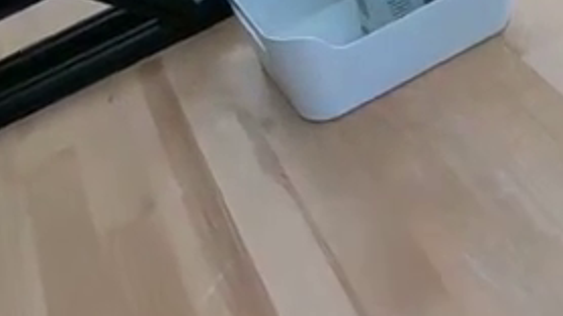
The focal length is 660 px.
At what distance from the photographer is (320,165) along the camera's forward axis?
1.504 ft

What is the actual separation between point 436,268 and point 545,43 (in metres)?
0.204

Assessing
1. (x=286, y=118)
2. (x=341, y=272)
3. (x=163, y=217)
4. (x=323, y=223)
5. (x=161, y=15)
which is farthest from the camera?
(x=161, y=15)

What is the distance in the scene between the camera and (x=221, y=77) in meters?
0.559

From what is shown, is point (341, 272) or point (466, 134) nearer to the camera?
point (341, 272)

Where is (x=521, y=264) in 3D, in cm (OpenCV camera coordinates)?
(13.6, 6.0, 36.0)

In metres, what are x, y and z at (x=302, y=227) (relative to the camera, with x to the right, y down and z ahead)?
(0.014, 0.046, 0.425)

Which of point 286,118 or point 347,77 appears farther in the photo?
point 286,118

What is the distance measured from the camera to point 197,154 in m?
0.502

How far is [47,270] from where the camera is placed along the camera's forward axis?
46.6cm

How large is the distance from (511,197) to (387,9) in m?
0.175

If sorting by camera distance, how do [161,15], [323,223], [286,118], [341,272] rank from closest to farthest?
[341,272], [323,223], [286,118], [161,15]

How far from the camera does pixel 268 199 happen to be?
1.478 ft

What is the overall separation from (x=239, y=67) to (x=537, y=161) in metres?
0.261

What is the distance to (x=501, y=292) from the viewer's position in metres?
0.351

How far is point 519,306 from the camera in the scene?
342 millimetres

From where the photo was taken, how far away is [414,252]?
386mm

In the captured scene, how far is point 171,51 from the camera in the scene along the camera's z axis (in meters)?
0.609

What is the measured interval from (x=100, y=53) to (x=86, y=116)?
6.3 cm

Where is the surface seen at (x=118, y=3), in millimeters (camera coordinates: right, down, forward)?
(-135, -127, 574)

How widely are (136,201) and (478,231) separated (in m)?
0.247

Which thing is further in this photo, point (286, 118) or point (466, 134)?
point (286, 118)

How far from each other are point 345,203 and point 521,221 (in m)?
0.112
